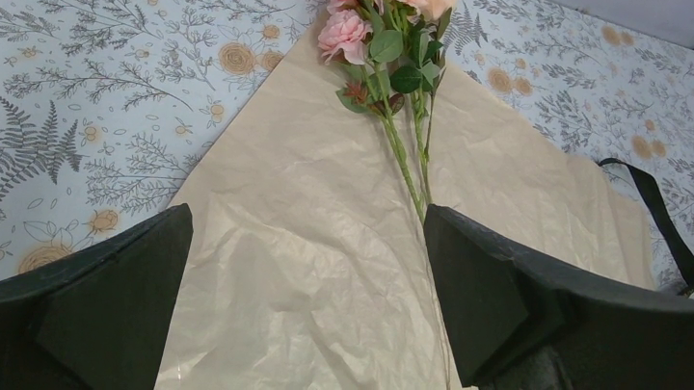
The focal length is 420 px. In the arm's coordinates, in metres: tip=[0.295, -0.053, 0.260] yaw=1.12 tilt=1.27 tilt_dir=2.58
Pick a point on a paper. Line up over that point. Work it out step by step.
Paper: pixel (307, 313)
Spot straight below the gripper: (221, 280)
Error right in the picture ≈ 0.077 m
Error up in the picture ≈ -0.026 m
Picture right, in the arm's axes = (cos(yaw), sin(yaw)) = (cos(1.12), sin(1.12)) = (0.436, 0.900)
Picture up, in the arm's axes = (-sin(yaw), cos(yaw)) = (-0.900, 0.436)
Move = error right × picture right + error up × picture up = 0.077 × (0.436, 0.900) + (-0.026) × (-0.900, 0.436) = (0.057, 0.058) m
New position = tip + move = (0.295, -0.053) + (0.057, 0.058) = (0.352, 0.005) m
Distance to move = √(0.057² + 0.058²) = 0.081 m
Lined up to begin with (within 0.02 m)? 0.081 ≥ 0.02, so no
